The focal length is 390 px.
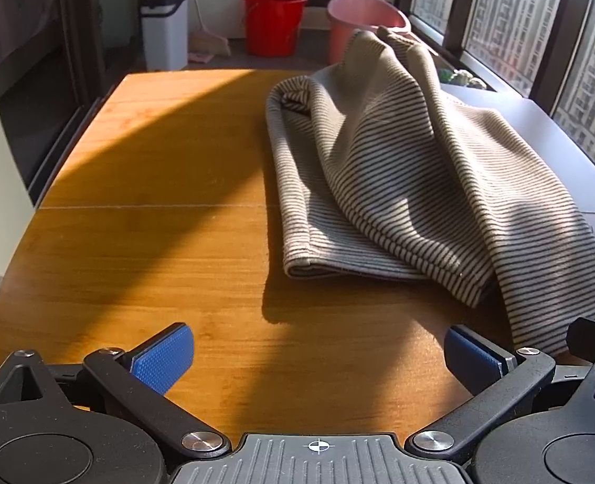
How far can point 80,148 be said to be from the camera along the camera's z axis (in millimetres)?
332

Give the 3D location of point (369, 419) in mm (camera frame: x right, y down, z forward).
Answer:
(34, 87, 178)

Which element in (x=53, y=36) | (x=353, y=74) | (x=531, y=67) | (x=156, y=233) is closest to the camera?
(x=156, y=233)

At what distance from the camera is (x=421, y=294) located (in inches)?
9.24

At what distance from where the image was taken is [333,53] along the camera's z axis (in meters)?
1.785

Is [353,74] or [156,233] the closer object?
[156,233]

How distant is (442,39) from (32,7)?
2136mm

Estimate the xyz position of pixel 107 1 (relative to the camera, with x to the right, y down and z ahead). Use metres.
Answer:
(-1.010, -1.237, 1.589)

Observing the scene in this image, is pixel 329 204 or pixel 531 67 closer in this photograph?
pixel 329 204

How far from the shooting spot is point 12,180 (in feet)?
2.130

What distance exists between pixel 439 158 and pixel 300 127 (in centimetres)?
13.3

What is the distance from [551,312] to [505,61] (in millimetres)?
1486

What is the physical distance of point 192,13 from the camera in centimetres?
179.6

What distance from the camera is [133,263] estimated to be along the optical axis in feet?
0.791

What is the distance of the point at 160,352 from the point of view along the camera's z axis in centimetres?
11.2

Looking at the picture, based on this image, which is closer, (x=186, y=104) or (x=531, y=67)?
(x=186, y=104)

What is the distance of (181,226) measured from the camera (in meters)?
0.268

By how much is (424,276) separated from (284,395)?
111 mm

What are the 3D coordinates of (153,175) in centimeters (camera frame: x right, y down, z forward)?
(-12.0, -5.4, 30.9)

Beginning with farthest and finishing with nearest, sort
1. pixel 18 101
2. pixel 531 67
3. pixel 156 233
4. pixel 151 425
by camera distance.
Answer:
pixel 18 101 > pixel 531 67 > pixel 156 233 > pixel 151 425

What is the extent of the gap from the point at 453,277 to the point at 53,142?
1.410 metres

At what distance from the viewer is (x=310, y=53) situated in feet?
6.291

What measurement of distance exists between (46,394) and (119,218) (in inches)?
8.71
